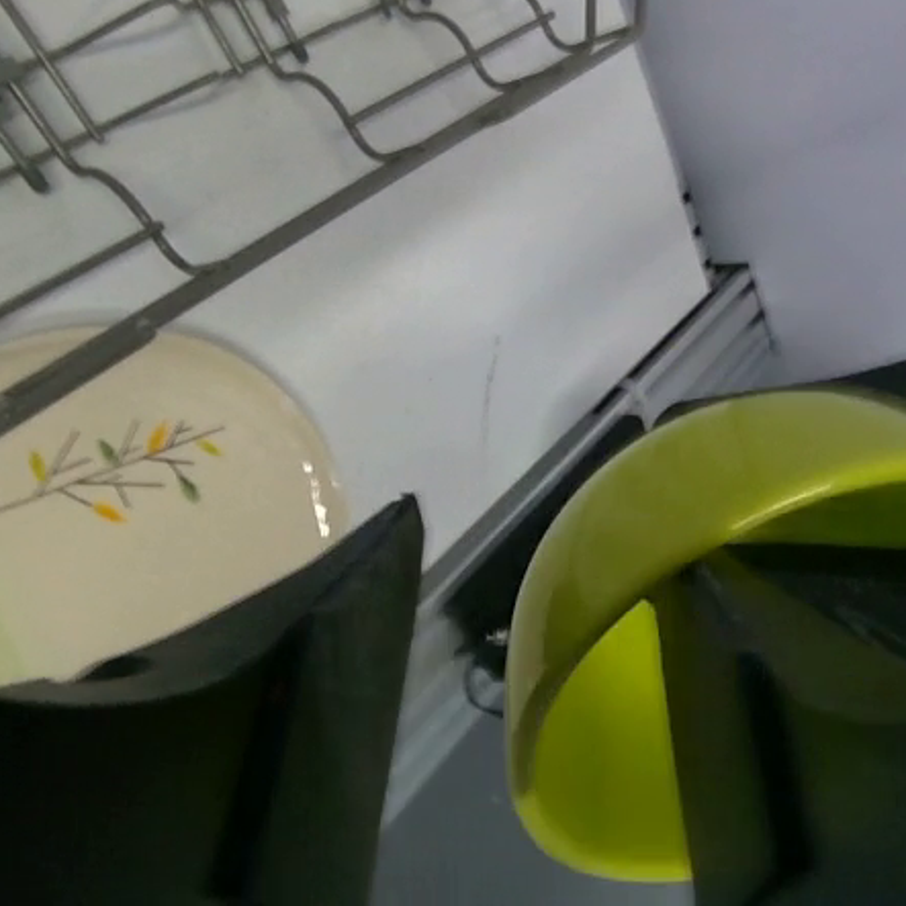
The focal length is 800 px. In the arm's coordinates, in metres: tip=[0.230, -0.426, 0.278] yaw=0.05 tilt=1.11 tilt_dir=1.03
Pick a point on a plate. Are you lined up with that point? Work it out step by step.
Plate: at (166, 491)
Going straight down, the gripper lands at: (533, 515)
Error right in the image: about 0.032 m (measured parallel to the ground, though from here the point appears left of the landing spot)
Error up in the image: about -0.023 m (measured parallel to the ground, though from here the point appears above the landing spot)
Image right, in the arm's axes = (cos(yaw), sin(yaw)) = (cos(0.05), sin(0.05)) = (0.999, 0.050)
Image up, in the arm's axes = (-sin(yaw), cos(yaw)) = (-0.050, 0.999)
Move = error right * image right + error up * image up = 0.032 * (0.999, 0.050) + (-0.023) * (-0.050, 0.999) = (0.033, -0.021) m
Target = tip + move = (0.230, -0.426) + (0.033, -0.021) = (0.263, -0.447) m
Length of the move = sqrt(0.033^2 + (-0.021)^2) = 0.039 m
Lined up (within 0.02 m)? 0.039 >= 0.02, so no
